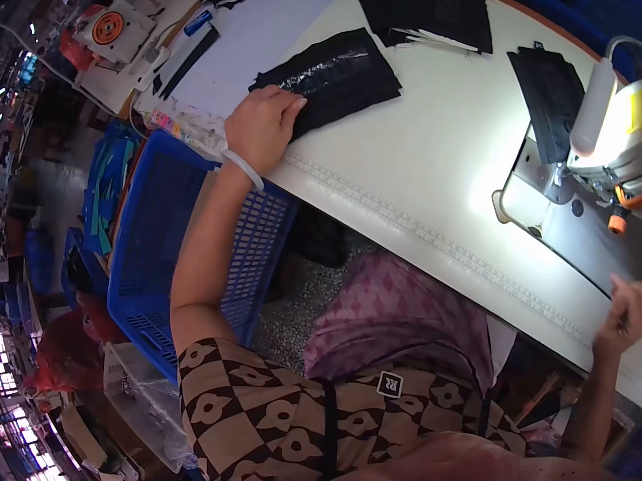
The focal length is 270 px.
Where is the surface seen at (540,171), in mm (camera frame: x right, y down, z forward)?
(286, -92, 263)

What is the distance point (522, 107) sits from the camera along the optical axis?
0.269 m

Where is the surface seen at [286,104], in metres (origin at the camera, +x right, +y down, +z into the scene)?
(-0.046, -0.165, 0.299)

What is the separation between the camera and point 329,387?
0.251 m

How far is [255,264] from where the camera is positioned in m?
0.723

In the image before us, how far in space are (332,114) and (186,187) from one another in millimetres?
766

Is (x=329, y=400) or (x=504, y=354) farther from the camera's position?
(x=504, y=354)

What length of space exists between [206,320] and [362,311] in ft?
0.951

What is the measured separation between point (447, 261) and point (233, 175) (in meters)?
0.273

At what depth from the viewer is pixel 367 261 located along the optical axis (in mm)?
557

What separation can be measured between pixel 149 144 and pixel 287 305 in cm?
85.2

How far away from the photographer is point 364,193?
0.332 m

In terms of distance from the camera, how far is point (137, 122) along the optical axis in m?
0.673

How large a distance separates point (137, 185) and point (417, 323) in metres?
0.842

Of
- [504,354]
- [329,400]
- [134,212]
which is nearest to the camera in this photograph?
[329,400]

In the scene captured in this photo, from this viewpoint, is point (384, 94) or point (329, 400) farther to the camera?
point (384, 94)

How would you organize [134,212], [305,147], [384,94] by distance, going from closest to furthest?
[384,94] → [305,147] → [134,212]

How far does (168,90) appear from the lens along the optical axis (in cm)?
49.6

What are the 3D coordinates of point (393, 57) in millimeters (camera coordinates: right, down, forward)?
(98, -265, 318)

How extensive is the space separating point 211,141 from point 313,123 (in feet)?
0.695

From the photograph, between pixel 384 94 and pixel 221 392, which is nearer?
pixel 221 392

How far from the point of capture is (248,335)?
837 millimetres

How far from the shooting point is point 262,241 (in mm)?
708
